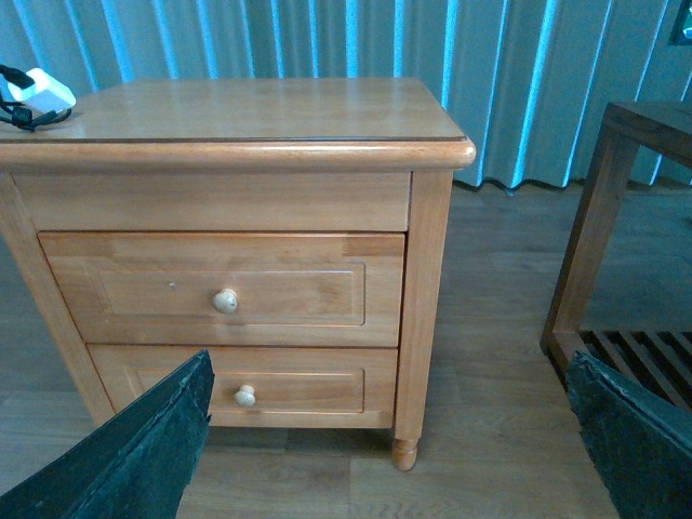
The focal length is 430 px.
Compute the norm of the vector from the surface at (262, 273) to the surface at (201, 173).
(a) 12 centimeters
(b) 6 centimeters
a
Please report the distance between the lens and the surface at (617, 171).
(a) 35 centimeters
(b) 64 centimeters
b
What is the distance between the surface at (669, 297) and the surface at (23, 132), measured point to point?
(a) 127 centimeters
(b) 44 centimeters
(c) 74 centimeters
a
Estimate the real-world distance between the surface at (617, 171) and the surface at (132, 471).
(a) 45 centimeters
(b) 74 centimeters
b
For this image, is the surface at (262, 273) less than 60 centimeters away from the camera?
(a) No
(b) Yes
b
